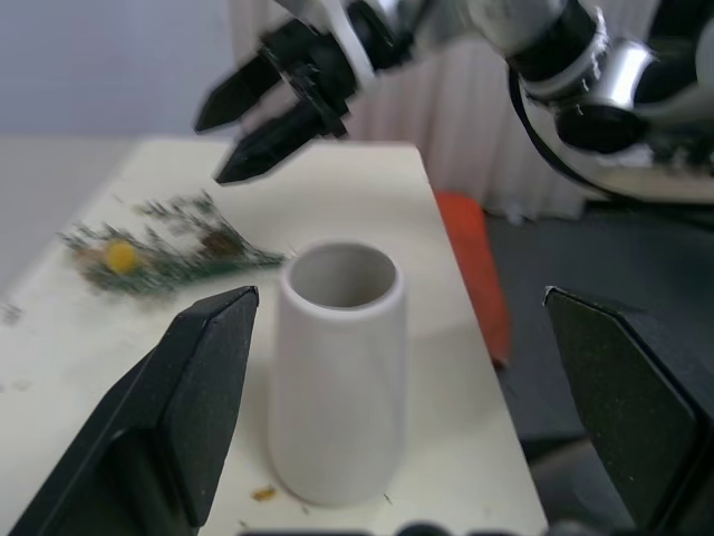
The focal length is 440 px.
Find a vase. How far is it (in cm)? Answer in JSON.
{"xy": [334, 367], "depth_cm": 18.5}
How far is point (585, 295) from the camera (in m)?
0.091
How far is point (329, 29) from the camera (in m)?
0.259
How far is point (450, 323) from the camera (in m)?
0.358
